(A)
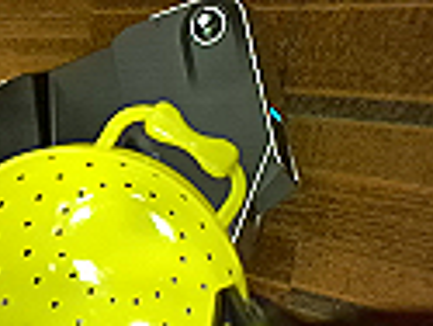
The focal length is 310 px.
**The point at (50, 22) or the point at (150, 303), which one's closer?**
The point at (150, 303)

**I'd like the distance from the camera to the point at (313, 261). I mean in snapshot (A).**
0.717 m

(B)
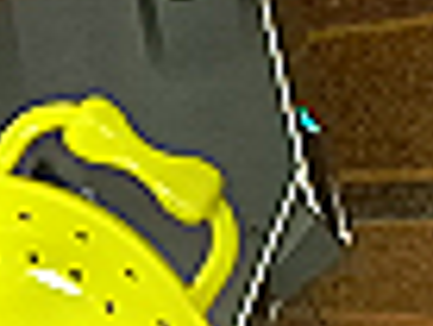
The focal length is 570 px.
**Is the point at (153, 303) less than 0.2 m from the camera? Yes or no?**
Yes

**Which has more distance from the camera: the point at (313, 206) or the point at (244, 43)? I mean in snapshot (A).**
The point at (313, 206)

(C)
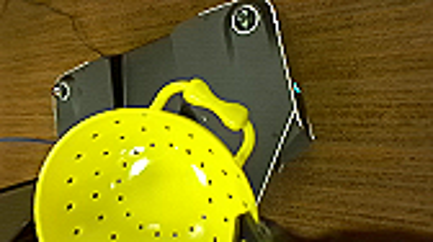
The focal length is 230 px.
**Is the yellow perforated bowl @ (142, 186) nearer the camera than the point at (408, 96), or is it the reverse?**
The yellow perforated bowl @ (142, 186)

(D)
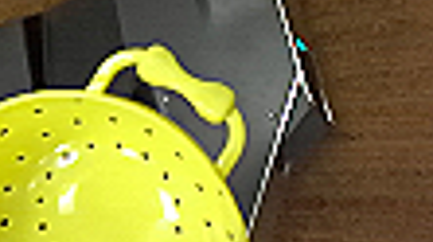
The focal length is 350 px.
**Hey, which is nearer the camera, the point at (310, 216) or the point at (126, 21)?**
The point at (126, 21)

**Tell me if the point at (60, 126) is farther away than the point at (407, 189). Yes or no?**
No

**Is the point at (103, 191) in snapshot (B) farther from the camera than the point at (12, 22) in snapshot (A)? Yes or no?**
No

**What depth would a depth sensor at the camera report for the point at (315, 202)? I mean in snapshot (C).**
0.653 m

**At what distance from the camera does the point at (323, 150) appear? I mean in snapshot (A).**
0.701 m

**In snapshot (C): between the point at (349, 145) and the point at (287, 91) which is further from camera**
The point at (349, 145)

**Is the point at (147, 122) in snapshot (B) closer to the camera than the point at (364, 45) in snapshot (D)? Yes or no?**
Yes

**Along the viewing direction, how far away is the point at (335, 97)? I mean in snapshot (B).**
0.671 m

